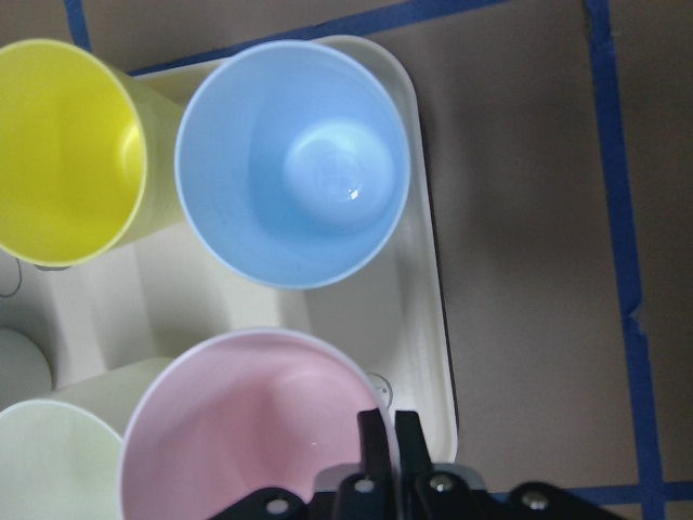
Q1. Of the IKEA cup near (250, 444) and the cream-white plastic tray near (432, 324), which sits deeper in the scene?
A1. The cream-white plastic tray is the more distant one.

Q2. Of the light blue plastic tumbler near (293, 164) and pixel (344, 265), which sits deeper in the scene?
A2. The light blue plastic tumbler near (293, 164) is the more distant one.

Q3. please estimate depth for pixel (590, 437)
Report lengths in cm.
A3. It's about 23.9 cm away.

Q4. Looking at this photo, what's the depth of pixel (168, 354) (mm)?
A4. 267 mm from the camera.

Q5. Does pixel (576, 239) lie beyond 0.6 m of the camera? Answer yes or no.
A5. no

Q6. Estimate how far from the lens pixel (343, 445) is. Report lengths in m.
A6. About 0.210 m from the camera.

